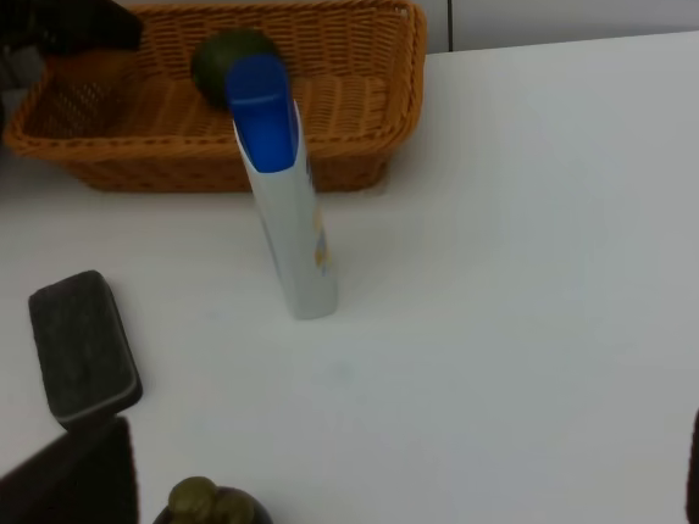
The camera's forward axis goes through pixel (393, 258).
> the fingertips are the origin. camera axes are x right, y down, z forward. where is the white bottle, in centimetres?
[-6.3, -9.6, 23.7]
